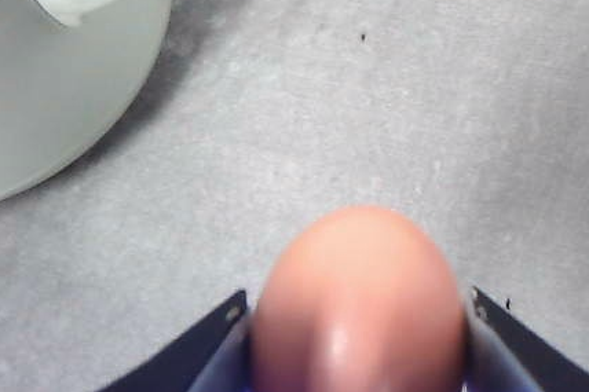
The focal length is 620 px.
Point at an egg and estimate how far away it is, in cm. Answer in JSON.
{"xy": [357, 339], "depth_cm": 10.1}
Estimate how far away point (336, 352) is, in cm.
10.0
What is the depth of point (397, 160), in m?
0.33
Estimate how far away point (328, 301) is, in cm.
10.5
